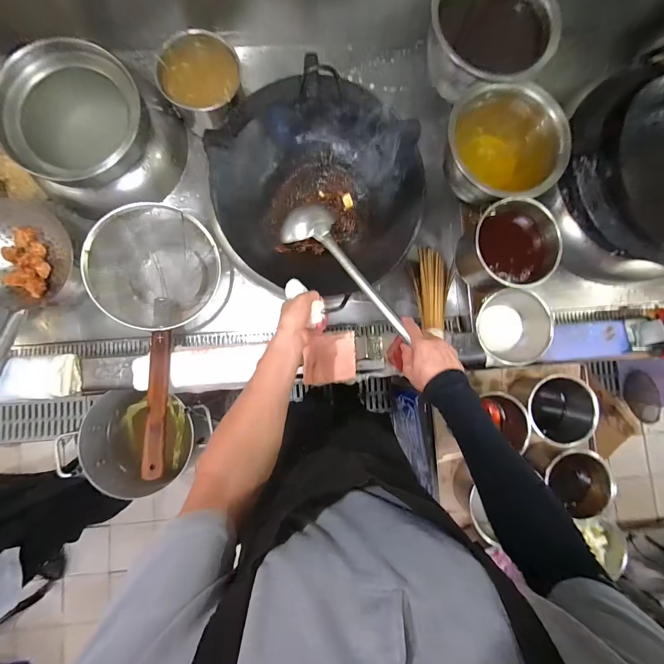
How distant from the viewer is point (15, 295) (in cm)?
72.8

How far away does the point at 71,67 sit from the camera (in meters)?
0.679

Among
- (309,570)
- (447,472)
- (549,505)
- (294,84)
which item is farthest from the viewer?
(447,472)

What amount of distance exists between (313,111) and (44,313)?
82.3 centimetres

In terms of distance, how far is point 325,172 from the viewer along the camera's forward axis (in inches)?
29.49

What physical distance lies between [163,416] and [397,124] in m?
0.785

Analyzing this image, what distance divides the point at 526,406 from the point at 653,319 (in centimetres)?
40.8

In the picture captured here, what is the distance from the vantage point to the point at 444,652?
199 mm

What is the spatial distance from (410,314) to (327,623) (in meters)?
0.691

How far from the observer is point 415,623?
0.213m

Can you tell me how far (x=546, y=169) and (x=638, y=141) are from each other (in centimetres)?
37.6

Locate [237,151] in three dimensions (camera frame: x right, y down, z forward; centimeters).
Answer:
(-19.8, -37.7, 64.3)

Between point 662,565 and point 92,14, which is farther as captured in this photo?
point 662,565

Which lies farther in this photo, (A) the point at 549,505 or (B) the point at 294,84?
(B) the point at 294,84

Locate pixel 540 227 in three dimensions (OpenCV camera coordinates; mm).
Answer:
(464, -231, 684)

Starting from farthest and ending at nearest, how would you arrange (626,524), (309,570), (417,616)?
(626,524), (309,570), (417,616)

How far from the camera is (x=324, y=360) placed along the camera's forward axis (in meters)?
0.722

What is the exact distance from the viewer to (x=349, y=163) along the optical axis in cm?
73.2

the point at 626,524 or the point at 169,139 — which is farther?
the point at 626,524

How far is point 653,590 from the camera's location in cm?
115.2

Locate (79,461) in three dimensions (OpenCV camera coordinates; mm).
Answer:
(-684, 350, 834)

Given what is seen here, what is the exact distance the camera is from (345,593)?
23.1cm

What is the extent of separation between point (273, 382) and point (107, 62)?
0.811 metres
